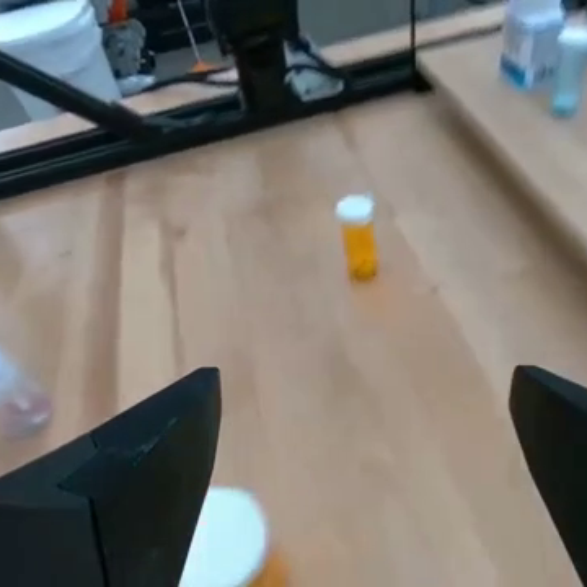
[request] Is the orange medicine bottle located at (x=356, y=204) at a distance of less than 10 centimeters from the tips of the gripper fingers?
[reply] no
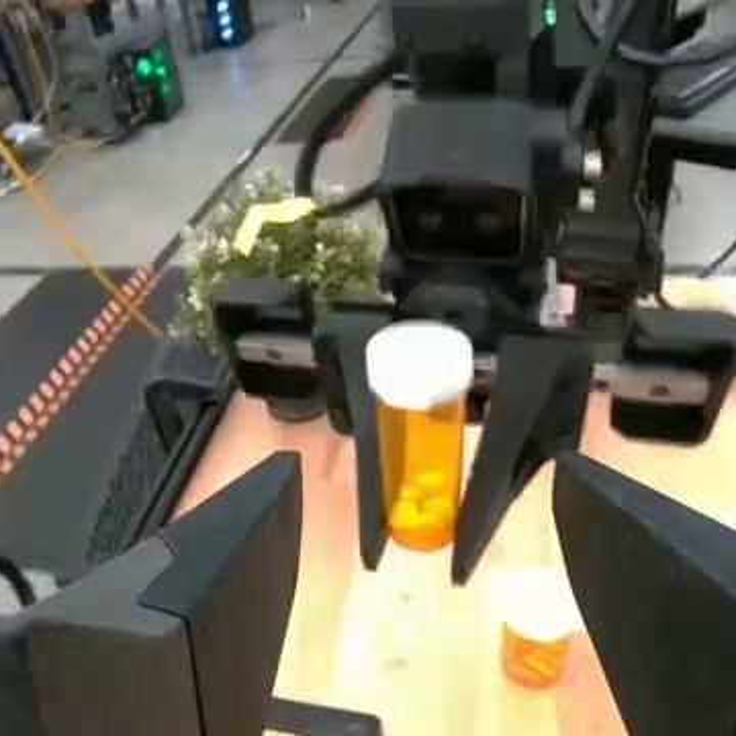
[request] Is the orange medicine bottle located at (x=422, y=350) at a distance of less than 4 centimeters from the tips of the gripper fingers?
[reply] no
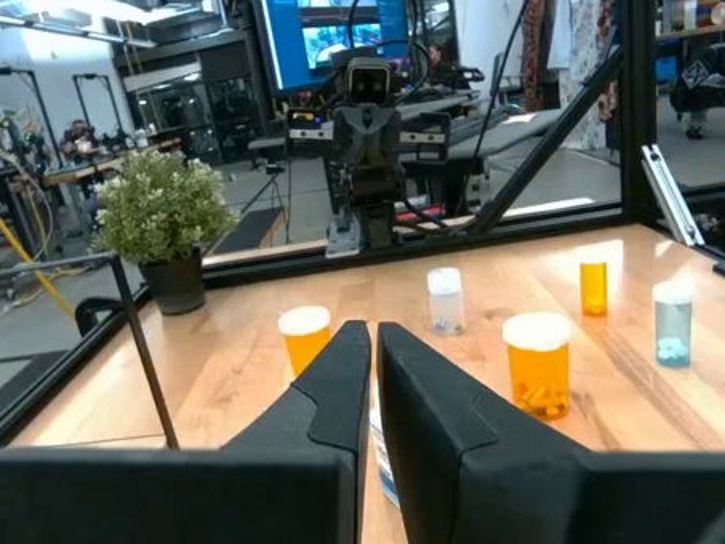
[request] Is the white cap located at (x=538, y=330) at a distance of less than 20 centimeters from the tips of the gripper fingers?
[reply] no
